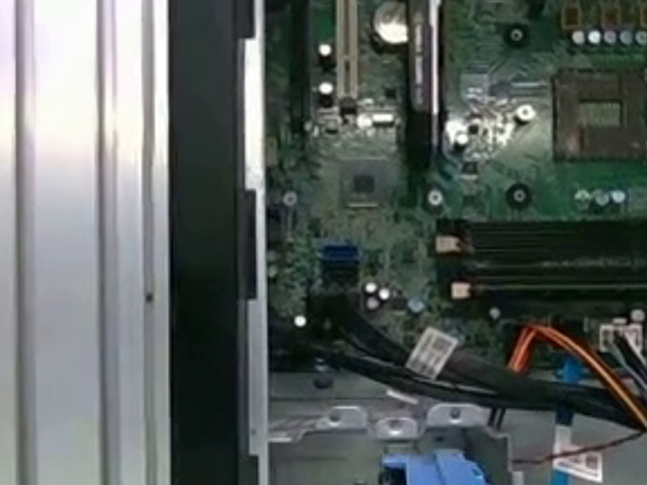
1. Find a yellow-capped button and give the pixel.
I can't find the yellow-capped button in this picture.
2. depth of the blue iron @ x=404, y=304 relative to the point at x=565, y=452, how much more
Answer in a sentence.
I can't spot any blue iron.
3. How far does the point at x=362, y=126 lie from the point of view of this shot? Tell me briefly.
Estimated at 42.0 centimeters.
